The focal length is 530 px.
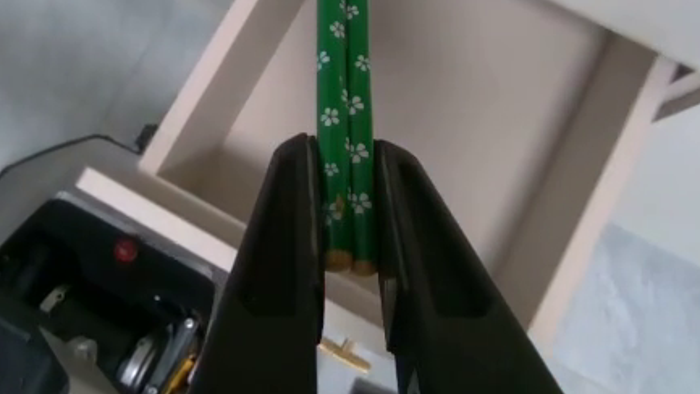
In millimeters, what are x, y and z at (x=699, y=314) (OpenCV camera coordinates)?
(600, 201, 973)

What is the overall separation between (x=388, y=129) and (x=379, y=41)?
0.103 m

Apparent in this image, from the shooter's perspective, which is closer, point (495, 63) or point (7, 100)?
point (495, 63)

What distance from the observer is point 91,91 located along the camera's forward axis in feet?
3.080

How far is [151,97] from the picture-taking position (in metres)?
0.942

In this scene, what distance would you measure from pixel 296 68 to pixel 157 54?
1.585 feet

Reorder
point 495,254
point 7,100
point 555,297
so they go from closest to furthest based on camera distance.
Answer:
1. point 555,297
2. point 495,254
3. point 7,100

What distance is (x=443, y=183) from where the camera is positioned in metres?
0.602

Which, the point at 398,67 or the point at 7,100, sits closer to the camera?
the point at 398,67

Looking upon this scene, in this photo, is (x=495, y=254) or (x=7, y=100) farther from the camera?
(x=7, y=100)

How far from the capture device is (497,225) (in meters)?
0.601

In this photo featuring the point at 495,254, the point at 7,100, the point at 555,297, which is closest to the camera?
the point at 555,297

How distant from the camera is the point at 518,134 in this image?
2.022 feet

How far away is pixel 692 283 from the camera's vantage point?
3.196 ft

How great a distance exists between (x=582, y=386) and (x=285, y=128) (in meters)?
0.734

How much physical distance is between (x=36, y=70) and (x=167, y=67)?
0.830ft

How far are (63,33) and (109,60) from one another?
10.7cm

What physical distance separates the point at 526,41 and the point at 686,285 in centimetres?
61.3

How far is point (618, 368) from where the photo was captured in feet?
3.187

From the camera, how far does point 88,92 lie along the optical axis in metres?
0.939

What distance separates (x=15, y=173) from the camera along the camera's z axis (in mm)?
787

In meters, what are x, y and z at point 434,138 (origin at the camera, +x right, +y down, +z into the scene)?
(0.094, -0.068, 0.608)

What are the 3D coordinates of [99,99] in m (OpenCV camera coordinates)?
(-0.466, -0.182, 0.938)
